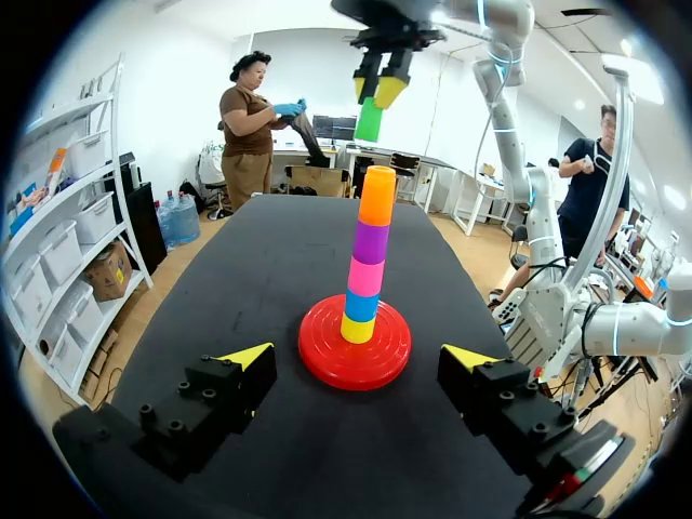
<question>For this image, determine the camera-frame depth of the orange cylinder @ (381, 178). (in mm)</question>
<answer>About 203mm.</answer>
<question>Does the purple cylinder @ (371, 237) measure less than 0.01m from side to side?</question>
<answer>No.</answer>
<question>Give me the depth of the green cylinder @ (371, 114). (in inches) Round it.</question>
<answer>About 8in.</answer>
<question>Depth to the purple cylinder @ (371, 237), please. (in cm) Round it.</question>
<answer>About 23cm.</answer>
